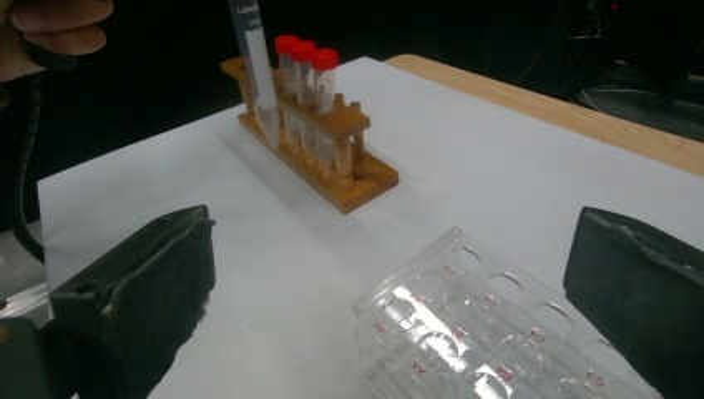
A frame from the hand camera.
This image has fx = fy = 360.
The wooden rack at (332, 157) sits 322mm from the camera.
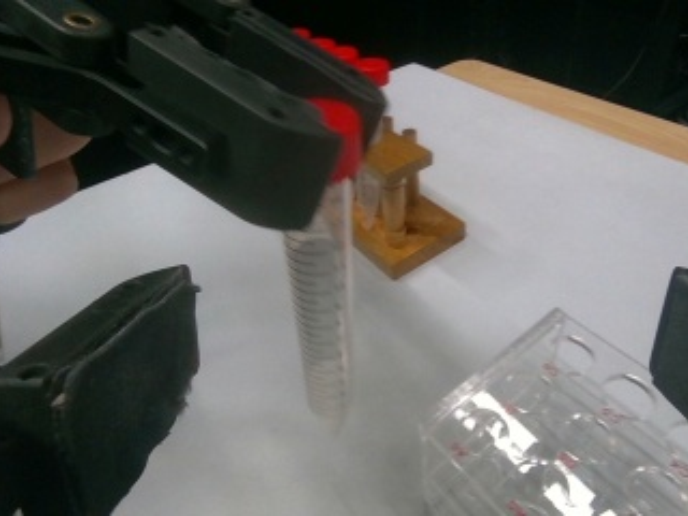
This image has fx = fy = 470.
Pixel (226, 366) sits 287mm from the camera.
